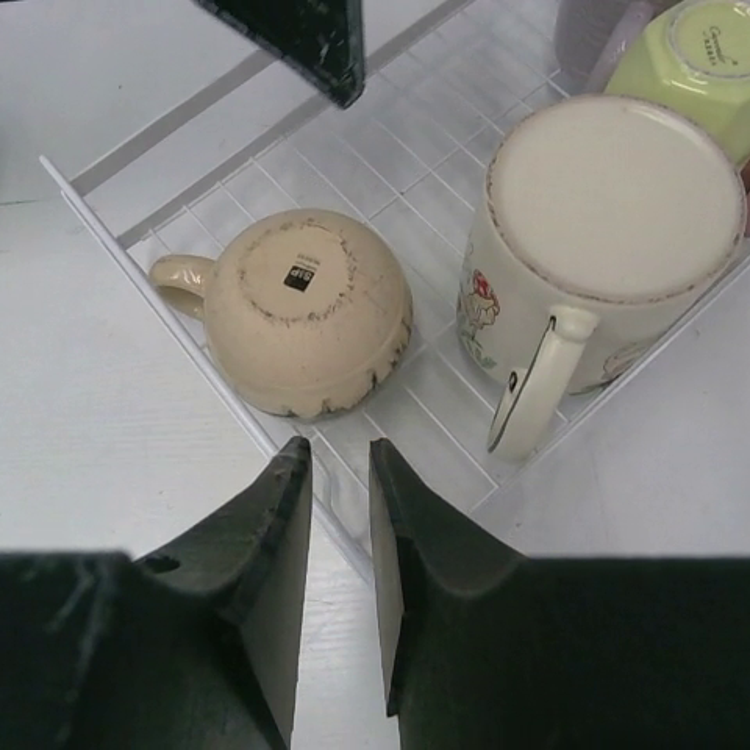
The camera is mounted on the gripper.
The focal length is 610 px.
<question>Is the cream mug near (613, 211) over 9.5 inches wide?</question>
<answer>no</answer>
<question>Against the cream mug, is the cup down or up in the picture?</question>
<answer>up</answer>
<question>which way would the cream mug have to go, left or right, to be in the middle of the frame horizontally?</question>
<answer>left</answer>
